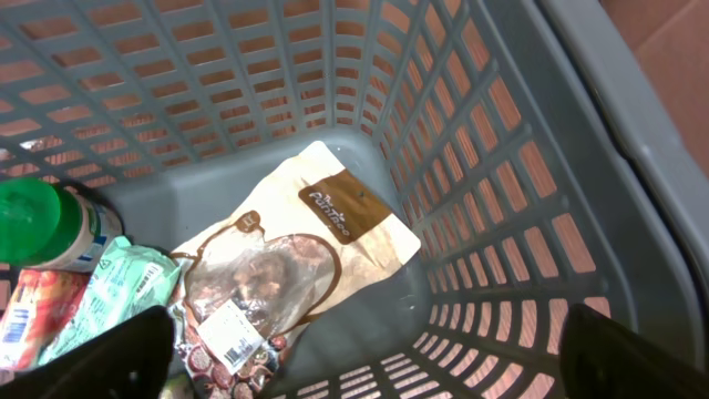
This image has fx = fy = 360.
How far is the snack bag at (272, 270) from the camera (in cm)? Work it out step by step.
Actual size ≈ 21.2 cm
Edge pixels: (180, 352), (367, 189)
Size in the image = √((367 - 180)² + (352 - 189)²) = 248 px
Depth = focal length × actual size / size in the image = 360 × 21.2 / 248 = 30.8 cm
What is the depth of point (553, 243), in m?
0.154
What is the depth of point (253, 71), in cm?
26.4
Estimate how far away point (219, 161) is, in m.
0.356
